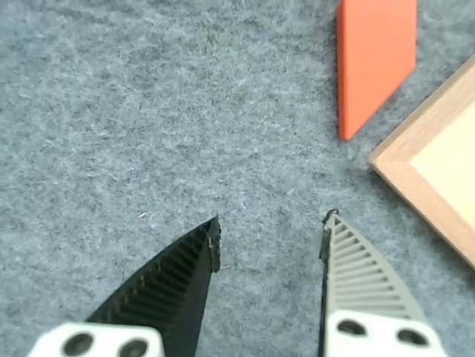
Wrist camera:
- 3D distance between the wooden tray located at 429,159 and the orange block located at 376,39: 50 mm
